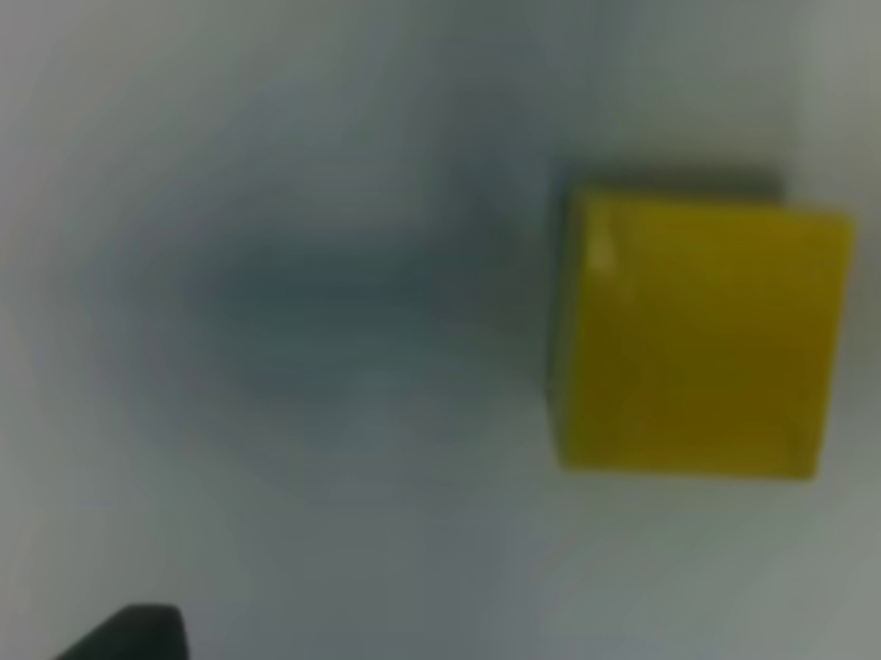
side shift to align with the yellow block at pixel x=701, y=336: Right by 2 centimetres
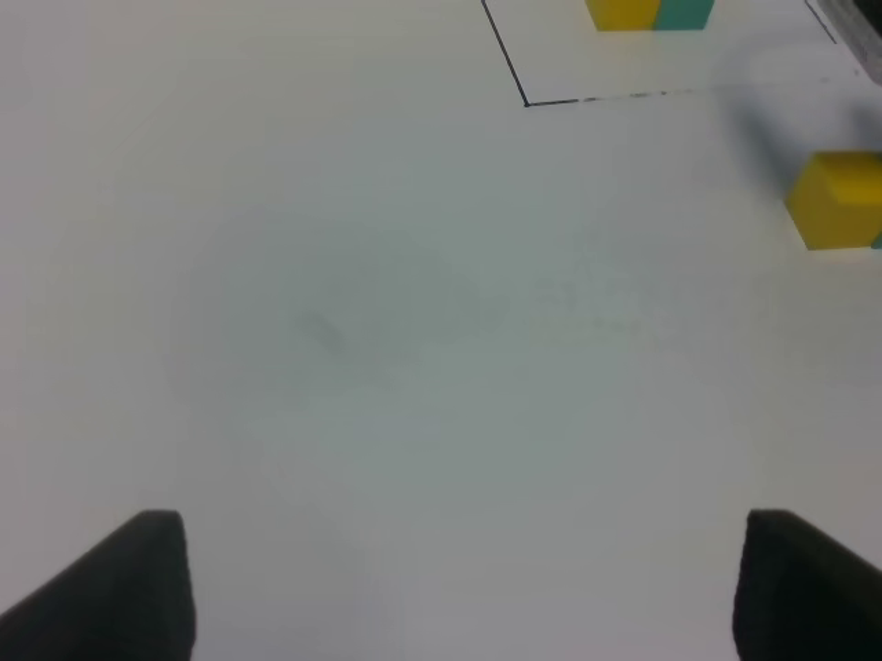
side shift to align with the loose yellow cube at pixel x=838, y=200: Right by 20 centimetres
